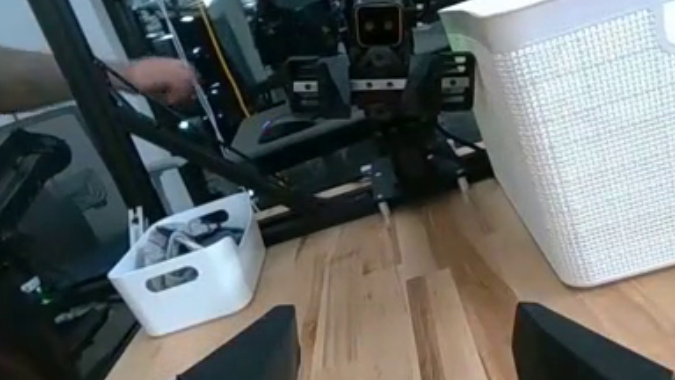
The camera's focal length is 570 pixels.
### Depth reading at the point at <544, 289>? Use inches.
Estimated at 17.6 inches.

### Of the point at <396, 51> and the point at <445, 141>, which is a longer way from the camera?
It would be the point at <445, 141>.

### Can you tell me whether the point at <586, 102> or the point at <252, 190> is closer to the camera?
The closer one is the point at <586, 102>.

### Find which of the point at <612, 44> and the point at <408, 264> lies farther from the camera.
The point at <408, 264> lies farther out.

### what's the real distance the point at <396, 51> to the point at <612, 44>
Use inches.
roughly 9.4 inches

